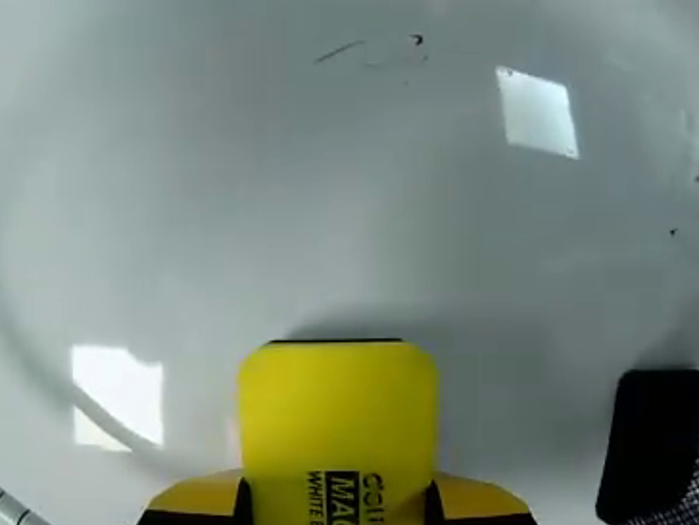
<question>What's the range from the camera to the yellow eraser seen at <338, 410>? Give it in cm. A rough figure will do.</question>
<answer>Roughly 9 centimeters.</answer>
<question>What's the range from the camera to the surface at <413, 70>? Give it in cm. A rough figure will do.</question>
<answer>Roughly 15 centimeters.</answer>
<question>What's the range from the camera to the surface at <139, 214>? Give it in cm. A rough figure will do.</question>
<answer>Roughly 13 centimeters.</answer>
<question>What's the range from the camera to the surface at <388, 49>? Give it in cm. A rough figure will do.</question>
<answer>Roughly 15 centimeters.</answer>
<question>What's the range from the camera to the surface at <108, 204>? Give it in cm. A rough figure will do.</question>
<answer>Roughly 13 centimeters.</answer>
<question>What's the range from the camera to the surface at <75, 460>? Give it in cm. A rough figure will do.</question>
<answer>Roughly 11 centimeters.</answer>
